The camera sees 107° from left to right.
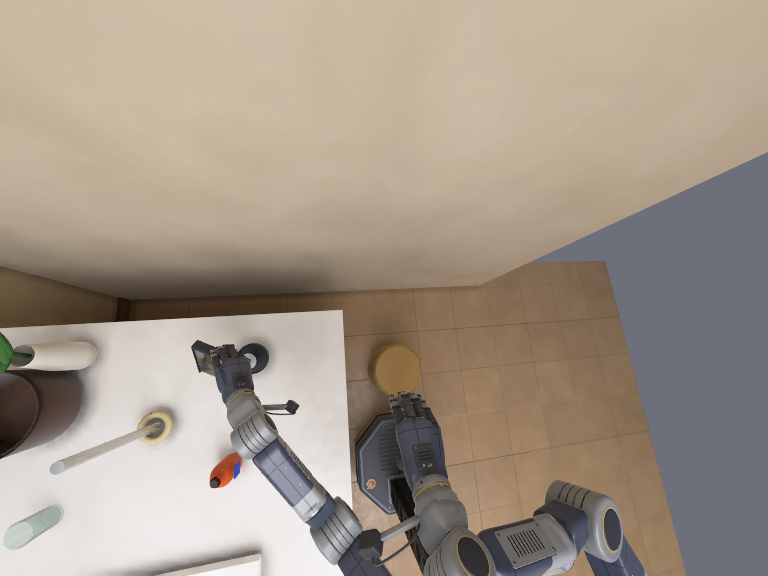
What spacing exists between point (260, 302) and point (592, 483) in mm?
2681

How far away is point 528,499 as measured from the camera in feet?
6.372

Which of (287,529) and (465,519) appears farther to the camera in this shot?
(287,529)

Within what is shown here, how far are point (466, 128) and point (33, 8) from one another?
644 mm

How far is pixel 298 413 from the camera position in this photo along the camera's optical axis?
1.046m

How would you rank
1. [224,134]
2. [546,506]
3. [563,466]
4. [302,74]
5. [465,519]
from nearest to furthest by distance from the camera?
[465,519] < [302,74] < [546,506] < [224,134] < [563,466]

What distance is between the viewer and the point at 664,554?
202.9 centimetres

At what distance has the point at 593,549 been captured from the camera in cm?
44.4

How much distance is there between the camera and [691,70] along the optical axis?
1.641 feet

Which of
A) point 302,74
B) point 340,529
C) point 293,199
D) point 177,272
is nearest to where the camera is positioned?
point 302,74

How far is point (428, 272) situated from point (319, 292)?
785 millimetres

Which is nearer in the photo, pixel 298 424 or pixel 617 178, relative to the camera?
pixel 617 178

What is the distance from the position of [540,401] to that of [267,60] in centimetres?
246.2

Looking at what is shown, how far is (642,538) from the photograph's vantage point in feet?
6.646

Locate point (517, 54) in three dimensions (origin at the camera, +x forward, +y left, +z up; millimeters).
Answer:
(446, -210, 367)

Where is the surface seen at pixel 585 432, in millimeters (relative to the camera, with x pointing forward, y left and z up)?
(2127, -1508, -1081)

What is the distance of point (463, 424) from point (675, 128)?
187.1 centimetres

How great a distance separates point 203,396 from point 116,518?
0.407m

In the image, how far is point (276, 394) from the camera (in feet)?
3.435

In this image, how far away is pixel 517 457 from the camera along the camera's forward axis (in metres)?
1.993

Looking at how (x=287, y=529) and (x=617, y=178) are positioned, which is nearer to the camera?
(x=617, y=178)

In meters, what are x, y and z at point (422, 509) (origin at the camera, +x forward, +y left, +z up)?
(0.388, -0.053, -0.302)

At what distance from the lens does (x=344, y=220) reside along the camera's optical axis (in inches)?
37.60
